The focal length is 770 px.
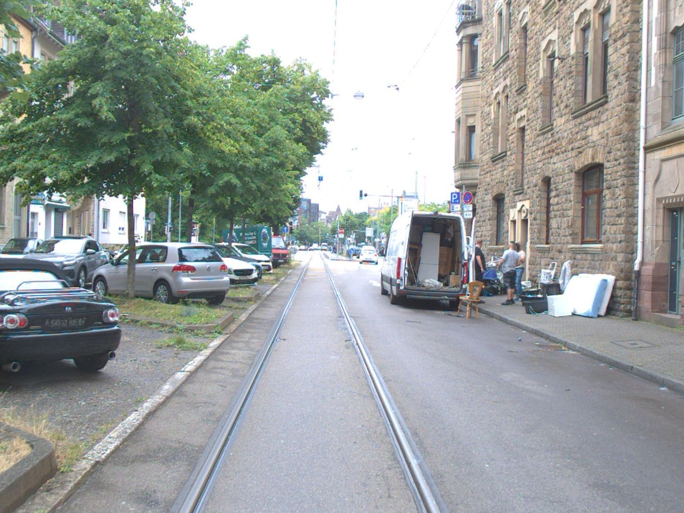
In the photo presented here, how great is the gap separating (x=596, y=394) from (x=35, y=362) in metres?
6.19

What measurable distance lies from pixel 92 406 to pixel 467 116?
29647 mm

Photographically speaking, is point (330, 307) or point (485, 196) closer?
point (330, 307)

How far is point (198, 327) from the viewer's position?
12.9 metres

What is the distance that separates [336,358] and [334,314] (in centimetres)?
716

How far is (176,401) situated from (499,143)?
24.9m

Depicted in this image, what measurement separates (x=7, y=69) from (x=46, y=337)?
2.74 m

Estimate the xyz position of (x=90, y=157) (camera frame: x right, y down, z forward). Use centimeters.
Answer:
(-481, -180, 1468)

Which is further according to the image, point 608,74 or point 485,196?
point 485,196

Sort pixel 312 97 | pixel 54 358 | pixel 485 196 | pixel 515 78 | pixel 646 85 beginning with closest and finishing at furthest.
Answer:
pixel 54 358
pixel 646 85
pixel 515 78
pixel 485 196
pixel 312 97

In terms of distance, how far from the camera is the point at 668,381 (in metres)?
10.0

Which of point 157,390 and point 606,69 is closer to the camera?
point 157,390

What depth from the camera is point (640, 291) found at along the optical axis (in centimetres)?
1676

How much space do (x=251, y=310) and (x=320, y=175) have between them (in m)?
34.6

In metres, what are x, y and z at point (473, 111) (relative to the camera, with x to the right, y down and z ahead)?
(5.88, -6.19, 34.35)

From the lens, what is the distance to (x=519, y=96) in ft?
87.2

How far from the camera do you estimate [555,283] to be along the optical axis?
67.8 feet

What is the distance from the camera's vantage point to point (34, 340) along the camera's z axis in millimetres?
7577

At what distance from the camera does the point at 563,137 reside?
2183 centimetres

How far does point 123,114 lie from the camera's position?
15117mm

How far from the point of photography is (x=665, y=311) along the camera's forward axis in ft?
53.0

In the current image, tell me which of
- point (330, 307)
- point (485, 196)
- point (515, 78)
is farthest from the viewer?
point (485, 196)

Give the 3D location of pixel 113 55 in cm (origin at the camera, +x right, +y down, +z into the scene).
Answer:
(-426, -356, 1427)
